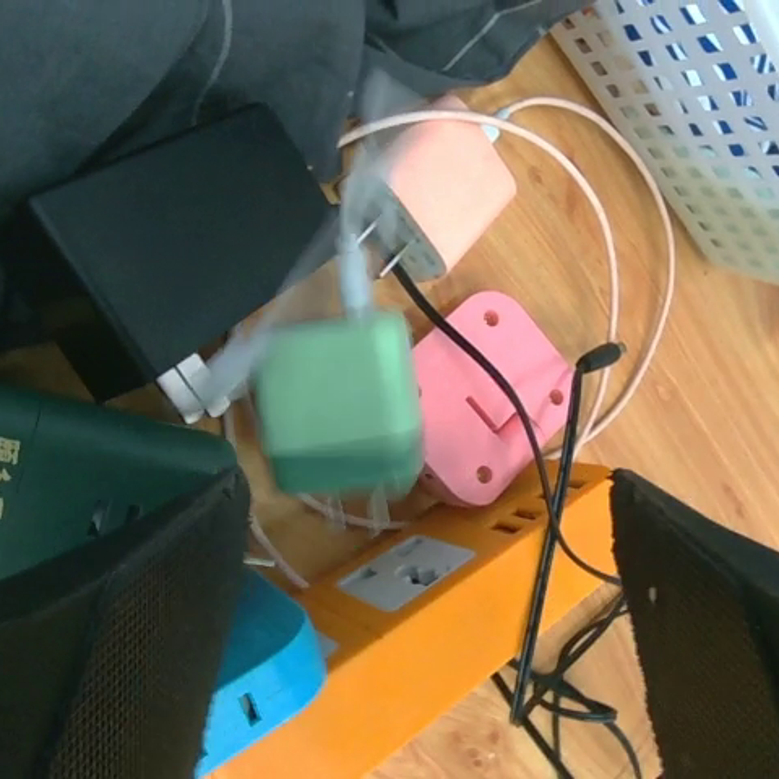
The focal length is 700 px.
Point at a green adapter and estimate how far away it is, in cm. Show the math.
Position in the image: (335, 374)
Edge pixels: (328, 320), (348, 494)
Size in pixels = √((348 − 328)² + (494 − 320)²) = 175 px
True size ≈ 4.7 cm
Depth = focal length × true size ÷ size in pixels = 700 × 4.7 ÷ 175 = 18.8 cm
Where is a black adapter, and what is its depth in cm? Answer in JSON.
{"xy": [163, 244], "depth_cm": 15.3}
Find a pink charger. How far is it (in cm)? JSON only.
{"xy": [477, 453], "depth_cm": 22.9}
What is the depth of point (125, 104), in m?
0.143
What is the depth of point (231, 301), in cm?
16.3
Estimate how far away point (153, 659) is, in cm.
10.1
